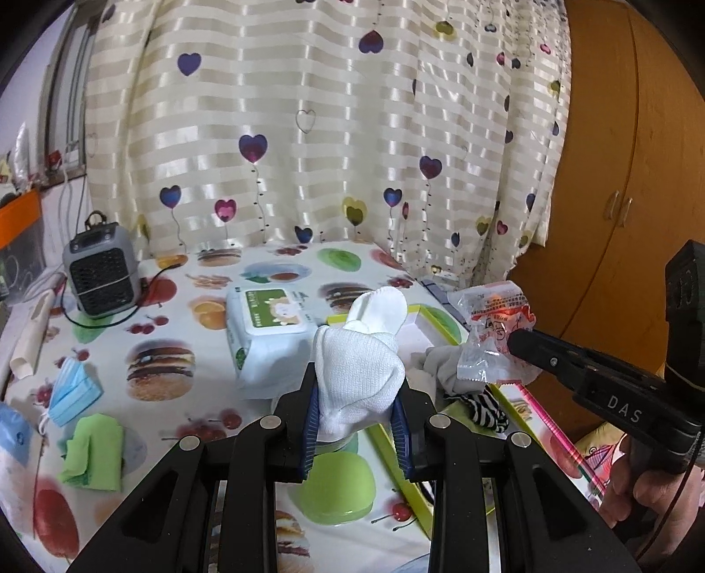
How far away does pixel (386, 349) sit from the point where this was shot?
105 mm
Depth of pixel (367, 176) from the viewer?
588 mm
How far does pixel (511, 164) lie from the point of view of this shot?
684 mm
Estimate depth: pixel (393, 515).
177 mm
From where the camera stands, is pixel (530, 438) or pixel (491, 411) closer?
pixel (530, 438)
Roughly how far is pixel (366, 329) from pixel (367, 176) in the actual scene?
544 mm
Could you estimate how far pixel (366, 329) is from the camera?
136 mm
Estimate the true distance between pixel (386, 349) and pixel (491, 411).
209 mm
